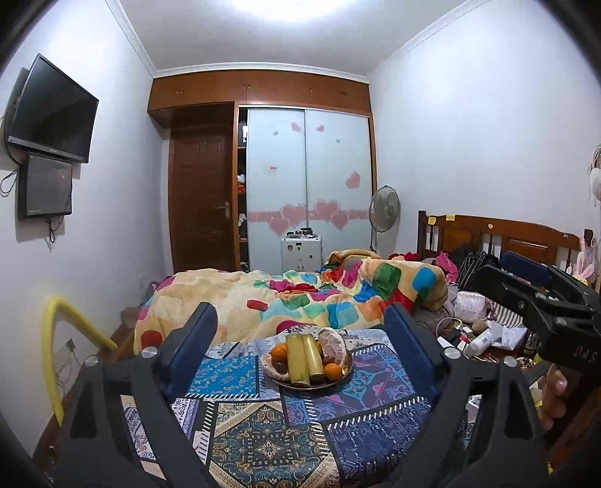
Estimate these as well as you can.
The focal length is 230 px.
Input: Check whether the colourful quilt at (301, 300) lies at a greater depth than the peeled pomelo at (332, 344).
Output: yes
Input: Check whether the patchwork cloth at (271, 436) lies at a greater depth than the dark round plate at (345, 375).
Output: no
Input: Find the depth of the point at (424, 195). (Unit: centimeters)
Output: roughly 173.0 centimeters
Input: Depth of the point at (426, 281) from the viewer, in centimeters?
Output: roughly 77.1 centimeters
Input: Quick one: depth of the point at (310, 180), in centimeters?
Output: roughly 232.2 centimeters
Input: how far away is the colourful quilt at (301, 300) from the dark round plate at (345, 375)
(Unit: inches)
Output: roughly 21.8 inches
